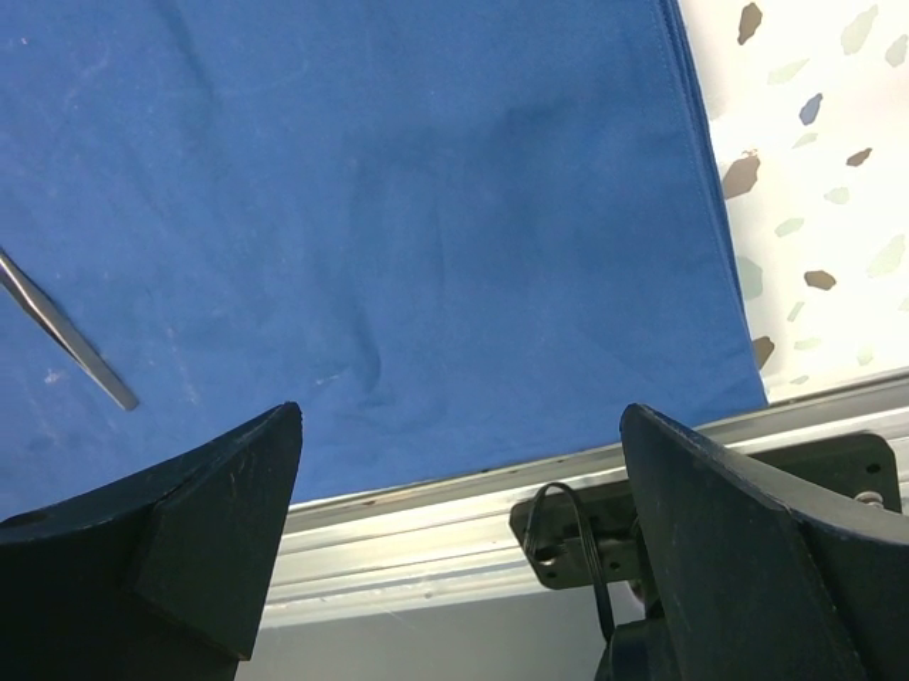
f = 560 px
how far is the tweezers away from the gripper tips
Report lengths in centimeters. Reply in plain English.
28.4 cm away.

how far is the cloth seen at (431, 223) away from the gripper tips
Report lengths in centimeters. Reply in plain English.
12.7 cm away.

